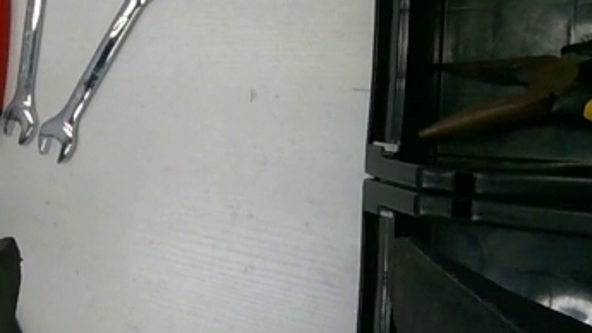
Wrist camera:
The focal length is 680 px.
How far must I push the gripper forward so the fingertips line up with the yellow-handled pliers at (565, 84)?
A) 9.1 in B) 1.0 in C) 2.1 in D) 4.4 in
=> D) 4.4 in
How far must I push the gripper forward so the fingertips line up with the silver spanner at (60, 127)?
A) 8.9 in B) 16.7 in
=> A) 8.9 in
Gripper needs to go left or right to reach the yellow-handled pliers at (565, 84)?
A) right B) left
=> A) right
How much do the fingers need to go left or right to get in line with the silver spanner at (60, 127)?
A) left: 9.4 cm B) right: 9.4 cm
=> A) left: 9.4 cm
